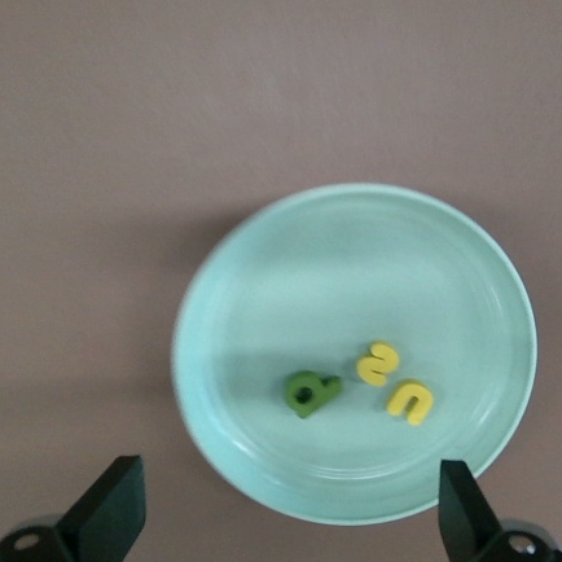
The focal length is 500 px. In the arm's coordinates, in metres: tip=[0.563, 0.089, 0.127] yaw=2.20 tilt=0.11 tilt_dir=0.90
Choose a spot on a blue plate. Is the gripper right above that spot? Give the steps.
Blue plate: pixel (345, 267)
Spot straight below the gripper: (301, 344)
Offset right in the picture ≈ 0.025 m
Offset up in the picture ≈ 0.045 m
Picture right, in the arm's axes = (cos(yaw), sin(yaw)) = (cos(2.20), sin(2.20)) = (-0.589, 0.808)
Picture up, in the arm's axes = (-sin(yaw), cos(yaw)) = (-0.808, -0.589)
Move = offset right * picture right + offset up * picture up = 0.025 * (-0.589, 0.808) + 0.045 * (-0.808, -0.589) = (-0.051, -0.006) m
Target = tip + move = (0.563, 0.089) + (-0.051, -0.006) = (0.512, 0.083) m
Length of the move = sqrt((-0.051)^2 + (-0.006)^2) = 0.051 m
Lined up (within 0.02 m)? 0.051 >= 0.02, so no
